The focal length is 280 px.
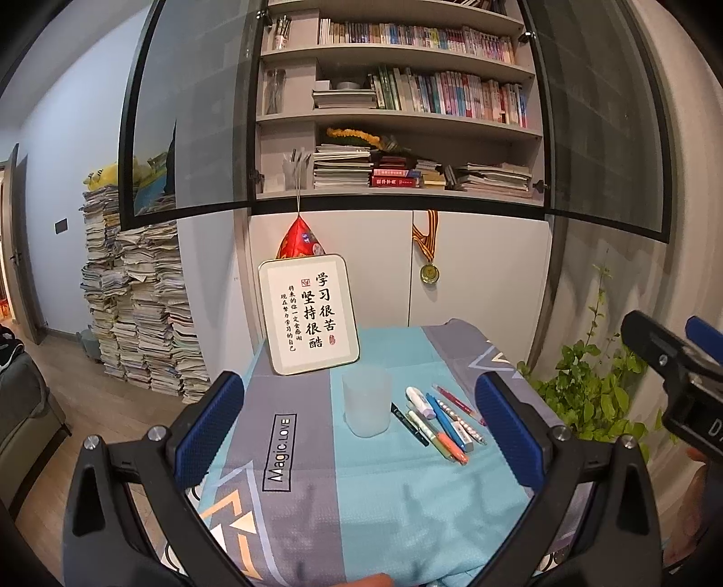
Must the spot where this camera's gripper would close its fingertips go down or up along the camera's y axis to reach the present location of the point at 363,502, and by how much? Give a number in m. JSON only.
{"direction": "down", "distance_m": 0.227}

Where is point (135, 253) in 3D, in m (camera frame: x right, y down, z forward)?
(-0.956, -0.172, 0.867)

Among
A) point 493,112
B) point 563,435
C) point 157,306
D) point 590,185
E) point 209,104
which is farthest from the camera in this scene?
point 157,306

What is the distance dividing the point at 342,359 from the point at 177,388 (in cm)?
104.1

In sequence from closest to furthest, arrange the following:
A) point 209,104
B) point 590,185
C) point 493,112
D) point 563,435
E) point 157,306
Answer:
point 563,435, point 209,104, point 590,185, point 493,112, point 157,306

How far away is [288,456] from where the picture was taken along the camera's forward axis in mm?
348

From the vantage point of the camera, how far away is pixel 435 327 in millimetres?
744

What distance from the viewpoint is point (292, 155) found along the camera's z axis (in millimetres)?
810

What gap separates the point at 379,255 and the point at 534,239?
0.558m

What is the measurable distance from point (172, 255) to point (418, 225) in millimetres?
881

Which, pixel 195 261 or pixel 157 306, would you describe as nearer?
pixel 195 261

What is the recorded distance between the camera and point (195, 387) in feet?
3.460

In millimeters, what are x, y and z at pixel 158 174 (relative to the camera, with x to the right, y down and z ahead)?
(-483, -285, 478)

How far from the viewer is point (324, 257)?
0.595 meters

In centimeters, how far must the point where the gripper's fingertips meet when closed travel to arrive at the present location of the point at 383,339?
56.4

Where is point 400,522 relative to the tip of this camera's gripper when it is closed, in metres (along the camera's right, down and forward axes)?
(0.045, 0.238, 0.117)

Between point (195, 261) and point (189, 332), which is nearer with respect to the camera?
point (195, 261)

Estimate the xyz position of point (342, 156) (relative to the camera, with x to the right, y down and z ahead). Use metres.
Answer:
(-0.064, -0.437, 0.801)

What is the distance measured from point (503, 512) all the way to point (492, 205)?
856 millimetres

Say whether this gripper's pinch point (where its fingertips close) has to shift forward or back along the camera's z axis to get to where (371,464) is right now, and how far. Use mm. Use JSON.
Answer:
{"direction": "forward", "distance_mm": 209}

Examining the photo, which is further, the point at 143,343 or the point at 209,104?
the point at 143,343

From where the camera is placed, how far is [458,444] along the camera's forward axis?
35.1cm

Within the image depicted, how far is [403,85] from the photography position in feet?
2.585

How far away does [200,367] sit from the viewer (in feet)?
3.345

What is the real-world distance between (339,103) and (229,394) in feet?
3.000

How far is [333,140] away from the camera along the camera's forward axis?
2.786 feet

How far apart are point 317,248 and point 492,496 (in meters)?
0.709
